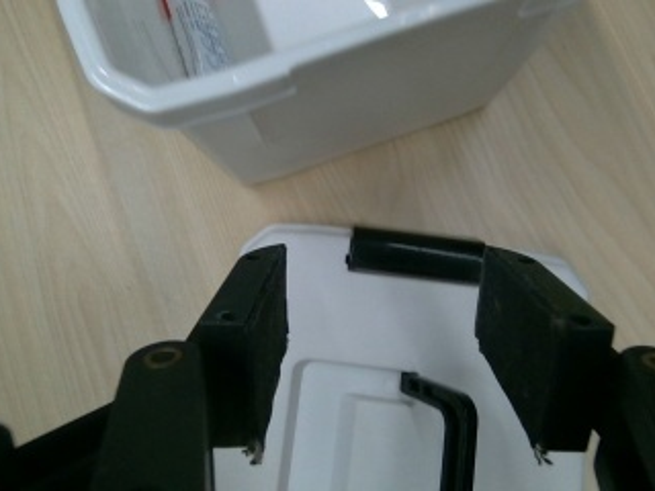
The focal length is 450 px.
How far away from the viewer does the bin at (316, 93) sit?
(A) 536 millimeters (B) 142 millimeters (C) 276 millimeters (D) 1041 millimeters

B

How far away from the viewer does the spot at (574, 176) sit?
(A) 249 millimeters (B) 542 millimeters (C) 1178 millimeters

A

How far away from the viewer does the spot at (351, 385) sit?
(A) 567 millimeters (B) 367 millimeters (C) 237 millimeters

C

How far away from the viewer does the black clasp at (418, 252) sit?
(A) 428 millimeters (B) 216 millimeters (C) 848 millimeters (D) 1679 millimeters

B

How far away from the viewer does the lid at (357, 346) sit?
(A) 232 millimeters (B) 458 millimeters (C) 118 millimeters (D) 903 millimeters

A

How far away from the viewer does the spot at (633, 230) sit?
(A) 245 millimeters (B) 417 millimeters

A

